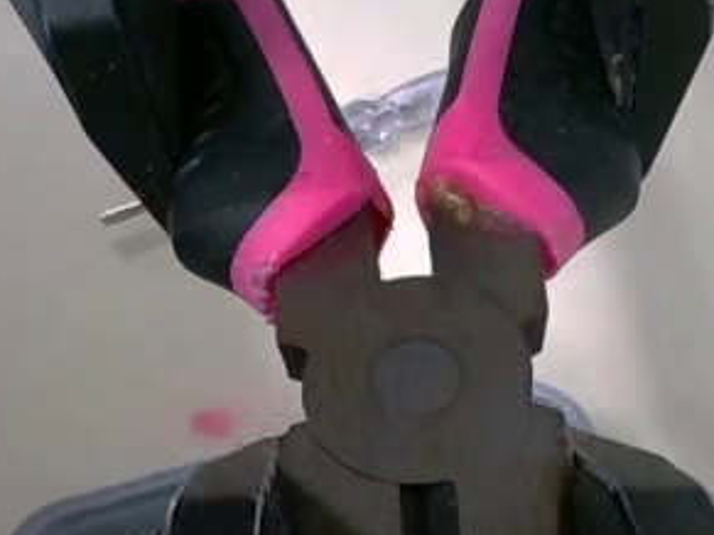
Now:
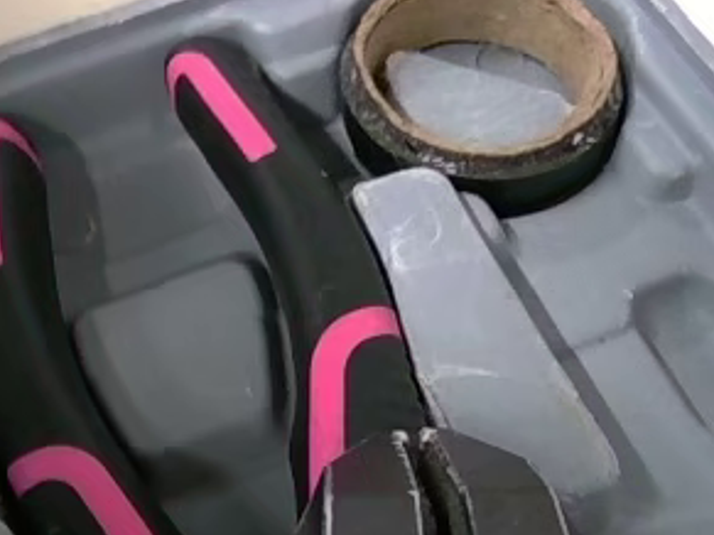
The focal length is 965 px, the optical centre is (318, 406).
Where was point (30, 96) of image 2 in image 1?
[126, 517]
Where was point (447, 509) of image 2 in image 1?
on the gripper
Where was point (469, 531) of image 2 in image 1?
on the gripper
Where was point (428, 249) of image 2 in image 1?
out of view
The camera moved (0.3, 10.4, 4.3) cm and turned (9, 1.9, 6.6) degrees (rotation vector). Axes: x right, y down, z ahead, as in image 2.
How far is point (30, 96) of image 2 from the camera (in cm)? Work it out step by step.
Same point in image 1: (126, 517)
Lens distortion: small
With the camera's turn undone = (126, 517) rotated by (-9, -1.9, -6.6) degrees = (109, 700)
Parallax in y = 700 − 96 = 604 px
Pixels from centre = 700 − 406 = 294 px
Depth = (focal length × move down − pixels from centre × move ahead) ÷ parallax = (965 × 10.4 − 294 × 4.3) ÷ 604 = (10036 − 1264.2) ÷ 604 = 8771.8 ÷ 604 = 14.5 cm
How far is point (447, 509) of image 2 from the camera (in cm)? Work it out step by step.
Same point in image 1: it moves with the camera, so can't triangulate
Depth ≈ 8.2 cm
